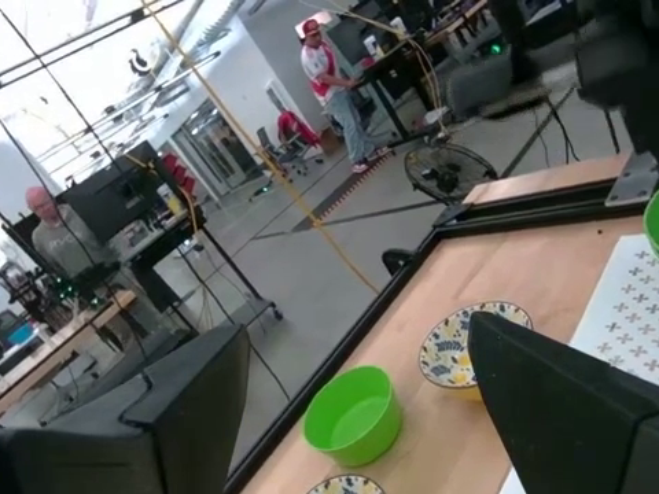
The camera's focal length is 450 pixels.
### depth from camera for pixel (135, 122)
Answer in cm. Write numbers in words.
Four hundred seventy-two centimetres.

### depth from camera for pixel (260, 88)
Answer in cm. Write numbers in words.
Five hundred seventy-five centimetres.

### depth from camera for pixel (306, 174)
Answer in cm. Write numbers in words.
Six hundred nineteen centimetres.

